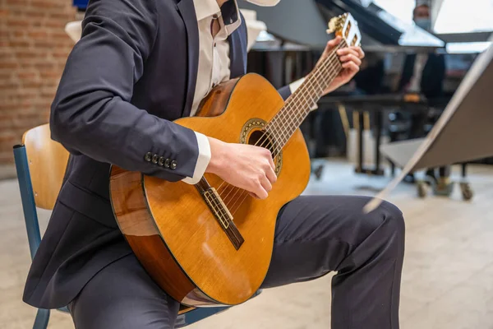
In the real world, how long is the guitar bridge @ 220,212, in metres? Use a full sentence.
Along its longest axis, the guitar bridge @ 220,212 measures 0.177 metres.
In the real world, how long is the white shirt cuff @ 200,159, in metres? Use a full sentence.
Along its longest axis, the white shirt cuff @ 200,159 measures 0.109 metres.
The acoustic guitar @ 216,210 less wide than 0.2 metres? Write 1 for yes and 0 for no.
0
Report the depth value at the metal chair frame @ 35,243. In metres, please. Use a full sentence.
The depth of the metal chair frame @ 35,243 is 2.149 metres.
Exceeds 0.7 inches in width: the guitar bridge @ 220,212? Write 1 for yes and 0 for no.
1
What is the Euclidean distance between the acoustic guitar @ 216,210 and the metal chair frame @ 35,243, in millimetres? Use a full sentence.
The real-world distance between the acoustic guitar @ 216,210 and the metal chair frame @ 35,243 is approximately 560 millimetres.
